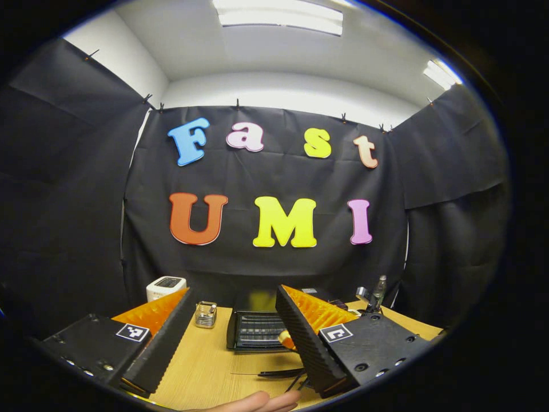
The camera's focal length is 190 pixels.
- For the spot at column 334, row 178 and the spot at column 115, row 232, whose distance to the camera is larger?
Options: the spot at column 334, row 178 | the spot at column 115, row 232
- the spot at column 334, row 178
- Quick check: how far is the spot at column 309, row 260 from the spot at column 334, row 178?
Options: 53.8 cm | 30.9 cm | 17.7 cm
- 53.8 cm
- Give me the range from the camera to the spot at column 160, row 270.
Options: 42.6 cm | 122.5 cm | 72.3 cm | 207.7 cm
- 72.3 cm
